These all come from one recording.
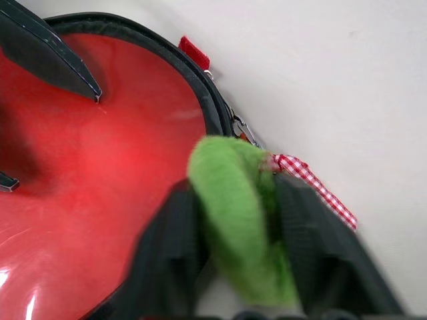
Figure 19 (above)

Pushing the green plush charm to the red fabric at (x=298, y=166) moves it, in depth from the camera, farther
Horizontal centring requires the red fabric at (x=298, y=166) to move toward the left.
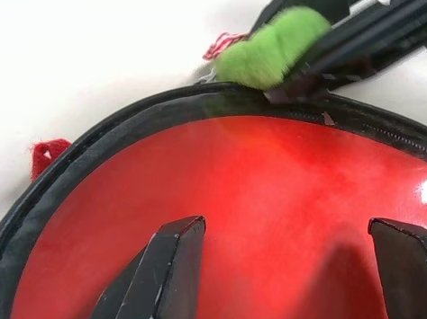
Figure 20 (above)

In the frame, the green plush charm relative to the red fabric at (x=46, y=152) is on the right.
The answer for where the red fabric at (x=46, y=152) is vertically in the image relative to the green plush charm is down.
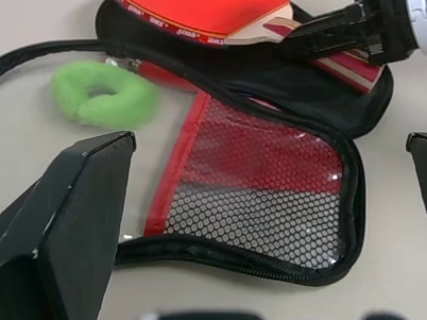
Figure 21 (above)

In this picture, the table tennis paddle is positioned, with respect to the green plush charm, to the right.
